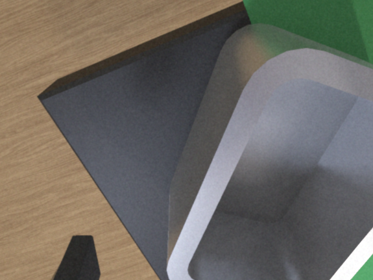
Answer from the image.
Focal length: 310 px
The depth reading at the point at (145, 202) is 16 centimeters.
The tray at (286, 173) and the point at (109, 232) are 140 centimeters apart.
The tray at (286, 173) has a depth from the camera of 15 centimeters.
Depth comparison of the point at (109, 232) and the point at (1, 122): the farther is the point at (109, 232).
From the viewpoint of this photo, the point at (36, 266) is 152 centimeters away.
